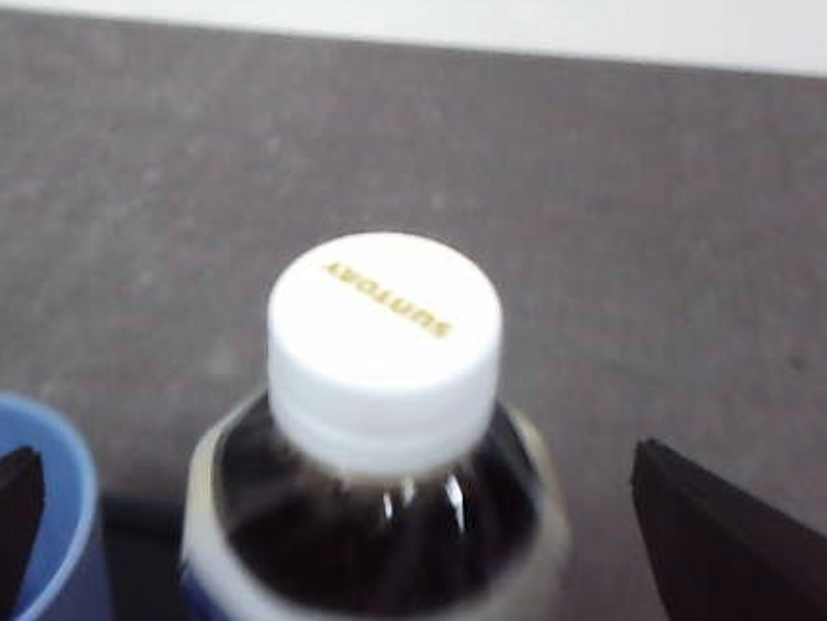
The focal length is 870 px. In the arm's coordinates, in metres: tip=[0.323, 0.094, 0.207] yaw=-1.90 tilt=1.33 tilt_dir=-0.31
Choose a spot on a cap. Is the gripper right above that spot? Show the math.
Cap: pixel (386, 319)
Spot straight below the gripper: (344, 472)
Offset right in the picture ≈ 0.008 m
Offset up in the picture ≈ 0.003 m
Picture right, in the arm's axes = (cos(yaw), sin(yaw)) = (cos(-1.90), sin(-1.90)) = (-0.323, -0.946)
Picture up, in the arm's axes = (-sin(yaw), cos(yaw)) = (0.946, -0.323)
Move = offset right * picture right + offset up * picture up = 0.008 * (-0.323, -0.946) + 0.003 * (0.946, -0.323) = (0.000, -0.009) m
Target = tip + move = (0.323, 0.094) + (0.000, -0.009) = (0.323, 0.085) m
Distance to move = sqrt(0.000^2 + (-0.009)^2) = 0.009 m
Lined up (within 0.02 m)? 0.009 < 0.02, so yes
